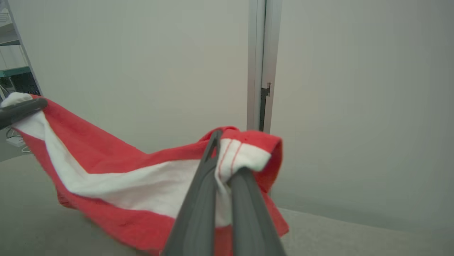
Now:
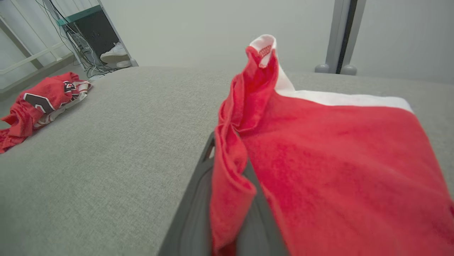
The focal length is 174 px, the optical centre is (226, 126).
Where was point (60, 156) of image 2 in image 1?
out of view
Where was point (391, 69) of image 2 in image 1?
[293, 172]
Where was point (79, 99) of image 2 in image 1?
out of view
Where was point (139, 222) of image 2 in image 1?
out of view
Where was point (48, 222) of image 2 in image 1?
out of view
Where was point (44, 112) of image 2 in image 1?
out of view
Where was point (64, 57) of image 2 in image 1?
out of view
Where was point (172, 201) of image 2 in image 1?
out of view
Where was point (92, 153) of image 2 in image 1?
out of view
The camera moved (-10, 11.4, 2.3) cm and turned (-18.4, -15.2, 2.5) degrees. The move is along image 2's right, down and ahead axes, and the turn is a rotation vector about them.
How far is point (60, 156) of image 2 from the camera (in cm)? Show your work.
In image 1: out of view, so can't triangulate
Depth ~ 24.2 cm
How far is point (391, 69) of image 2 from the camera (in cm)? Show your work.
In image 1: (293, 172)
Lens distortion: too large to triangulate
Depth ~ 43.3 cm
